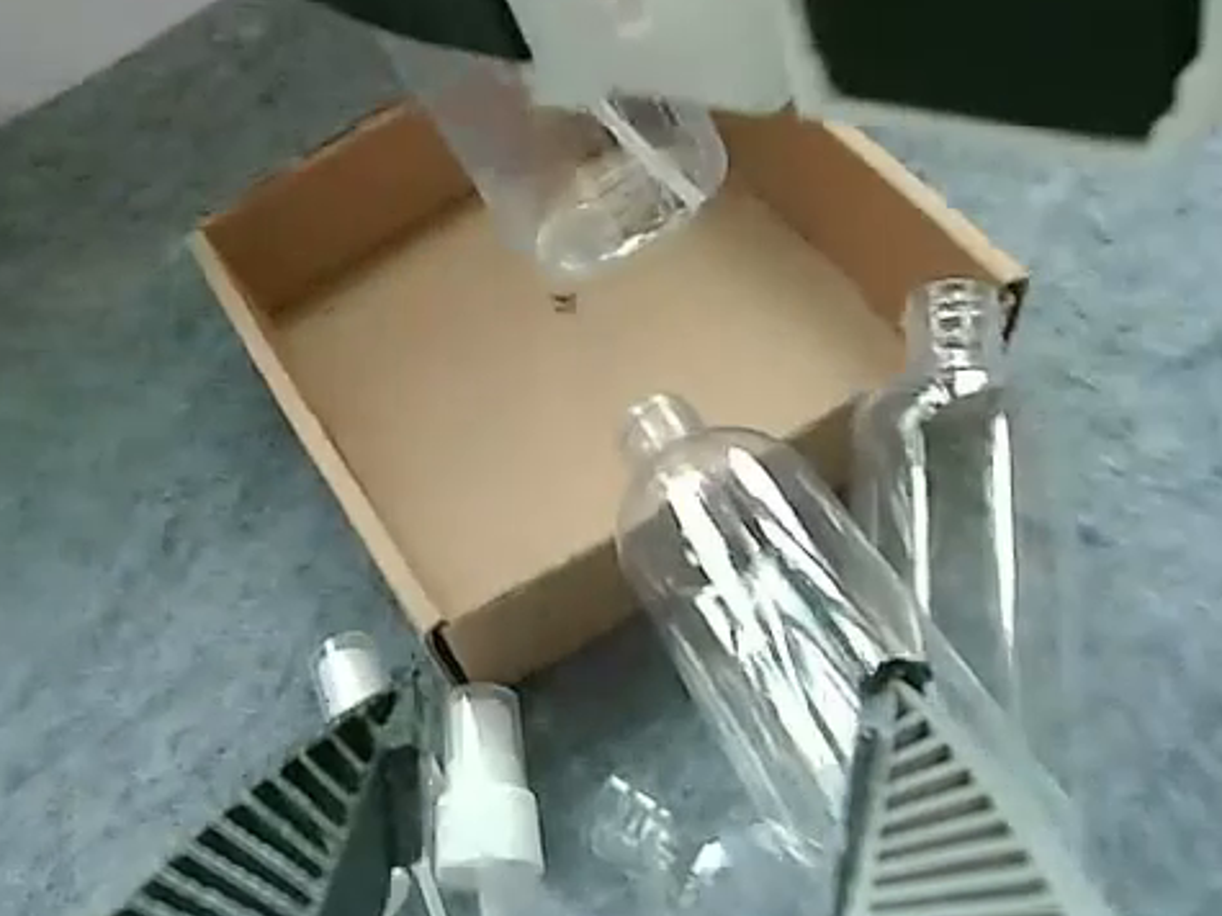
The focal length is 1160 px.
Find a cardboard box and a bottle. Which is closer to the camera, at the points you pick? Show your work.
Cardboard box: pixel (456, 397), depth ≈ 32.1 cm
Bottle: pixel (775, 603), depth ≈ 20.7 cm
Compare the depths: 20.7 < 32.1
Answer: bottle
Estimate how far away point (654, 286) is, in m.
0.324
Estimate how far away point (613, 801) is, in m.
0.254
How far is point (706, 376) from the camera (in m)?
0.304
